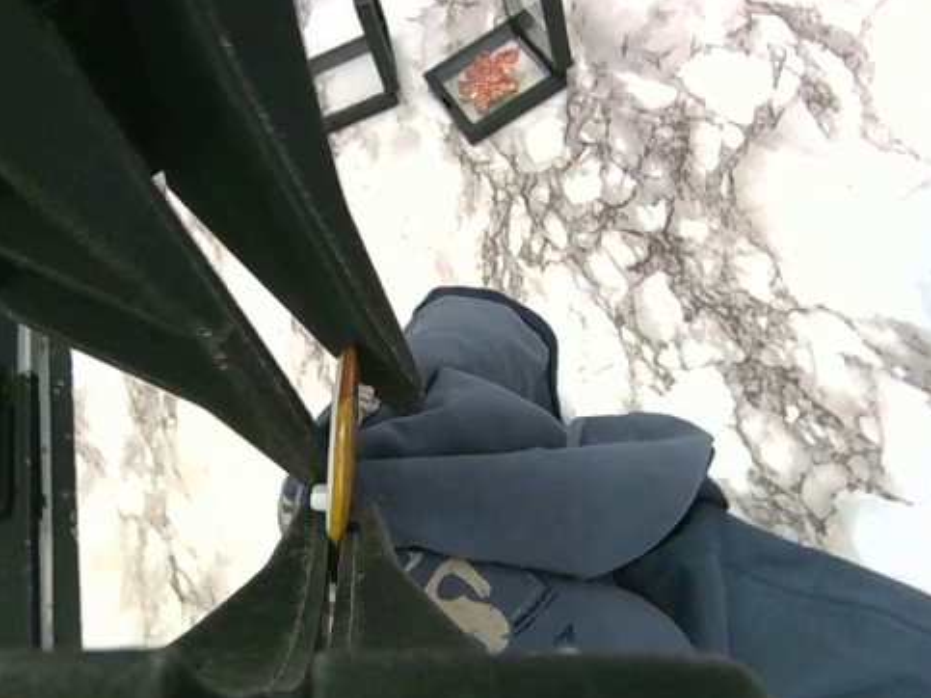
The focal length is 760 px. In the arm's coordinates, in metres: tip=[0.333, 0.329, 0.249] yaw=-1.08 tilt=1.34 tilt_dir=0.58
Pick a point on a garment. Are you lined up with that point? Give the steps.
Garment: pixel (586, 536)
Spot straight below the gripper: (538, 672)
Offset right in the picture: about 0.042 m
Offset up in the picture: about 0.010 m
Picture right, in the arm's axes = (cos(yaw), sin(yaw)) = (cos(-1.08), sin(-1.08)) = (0.471, -0.882)
Picture up, in the arm's axes = (-sin(yaw), cos(yaw)) = (0.882, 0.471)
Move = offset right * picture right + offset up * picture up = 0.042 * (0.471, -0.882) + 0.010 * (0.882, 0.471) = (0.029, -0.032) m
Target = tip + move = (0.333, 0.329) + (0.029, -0.032) = (0.362, 0.297) m
Length of the move = sqrt(0.029^2 + (-0.032)^2) = 0.043 m
Lined up (within 0.02 m)? 0.043 >= 0.02, so no
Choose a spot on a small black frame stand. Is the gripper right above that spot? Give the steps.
Small black frame stand: pixel (513, 68)
Spot straight below the gripper: (538, 672)
Offset right in the picture: about 0.026 m (measured parallel to the ground, though from here the point appears left of the landing spot)
Offset up in the picture: about 0.360 m
Picture right, in the arm's axes = (cos(yaw), sin(yaw)) = (cos(-1.08), sin(-1.08)) = (0.471, -0.882)
Picture up, in the arm's axes = (-sin(yaw), cos(yaw)) = (0.882, 0.471)
Move = offset right * picture right + offset up * picture up = 0.026 * (0.471, -0.882) + 0.360 * (0.882, 0.471) = (0.330, 0.147) m
Target = tip + move = (0.333, 0.329) + (0.330, 0.147) = (0.663, 0.476) m
Length of the move = sqrt(0.330^2 + 0.147^2) = 0.361 m
Lined up (within 0.02 m)? 0.361 >= 0.02, so no
